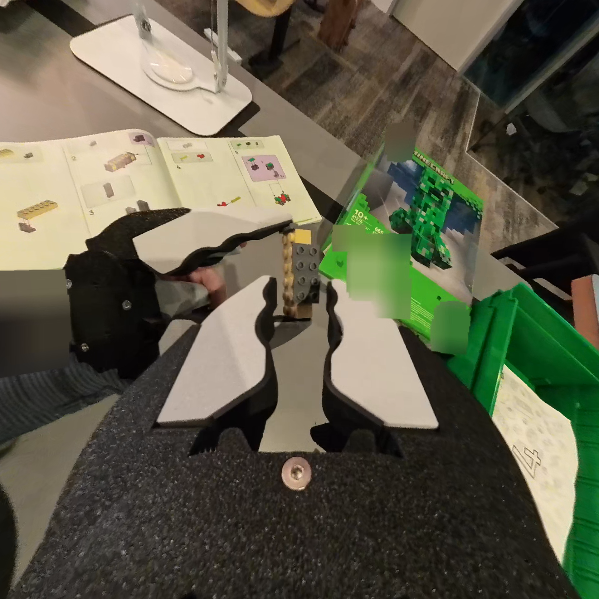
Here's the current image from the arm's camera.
Comparing the open instruction booklet at pixel (162, 181) and the green set box at pixel (421, 226), the smaller distance from the camera belongs to the open instruction booklet.
Comparing the grey table at pixel (65, 107) with the plate at pixel (306, 272), the nearer to the camera is the plate.
Relative to the numbered bag at pixel (525, 437), the point at (352, 117) is further back by 143.4 cm.
The plate at pixel (306, 272) and the open instruction booklet at pixel (162, 181) are 29.6 cm apart.
Measured from the camera, the closer of the point at (195, 378) and the point at (13, 161) is the point at (195, 378).
From where the picture was taken, the point at (197, 219) is about 14.0 cm away.
